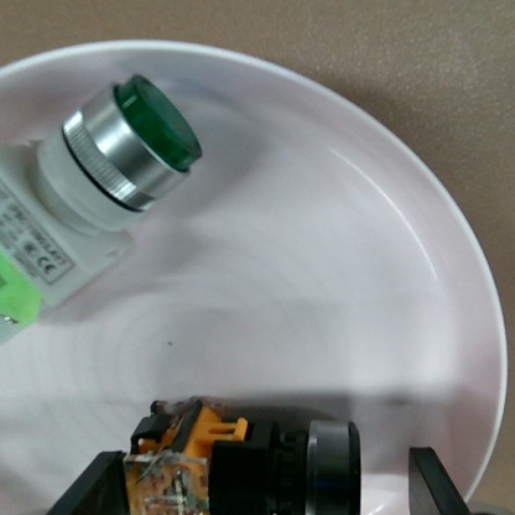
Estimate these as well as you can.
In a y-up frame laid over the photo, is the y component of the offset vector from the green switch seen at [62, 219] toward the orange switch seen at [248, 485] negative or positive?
negative
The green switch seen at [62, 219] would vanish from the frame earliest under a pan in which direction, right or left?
right
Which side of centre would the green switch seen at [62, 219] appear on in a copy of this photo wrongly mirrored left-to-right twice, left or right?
left
